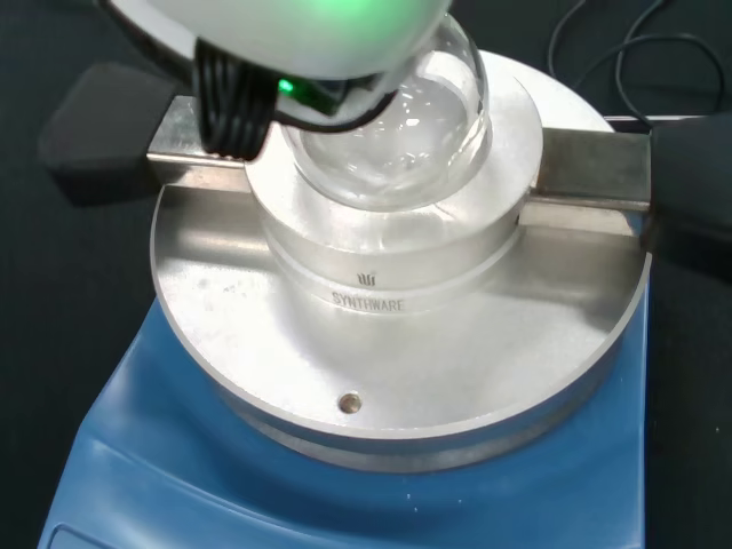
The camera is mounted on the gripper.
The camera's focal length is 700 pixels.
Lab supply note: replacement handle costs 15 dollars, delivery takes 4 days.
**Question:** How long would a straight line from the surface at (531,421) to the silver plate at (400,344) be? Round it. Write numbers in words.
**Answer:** four centimetres

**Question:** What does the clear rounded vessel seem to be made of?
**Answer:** Clear glass

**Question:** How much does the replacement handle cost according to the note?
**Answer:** The replacement handle costs 15 dollars.

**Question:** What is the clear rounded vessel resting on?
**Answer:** The clear rounded vessel is resting in a silver-coloured block on top of a blue base.

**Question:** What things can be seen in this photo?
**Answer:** There is a clear rounded vessel, a silver-coloured round block and dish with two black handles, a blue base, a white device with a green light, and some black cables.

